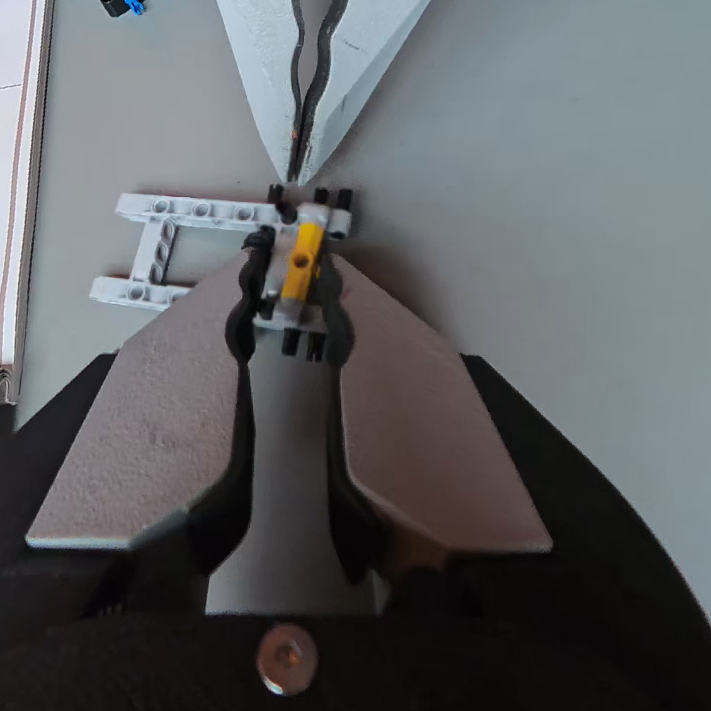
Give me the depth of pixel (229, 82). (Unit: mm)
about 193 millimetres
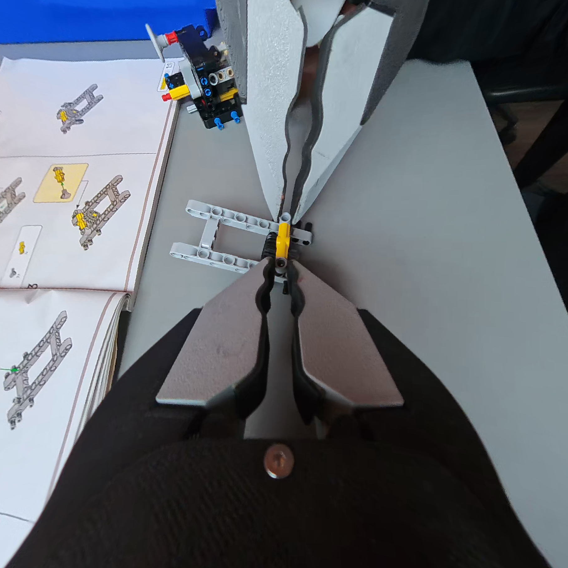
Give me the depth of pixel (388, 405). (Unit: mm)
about 64 millimetres
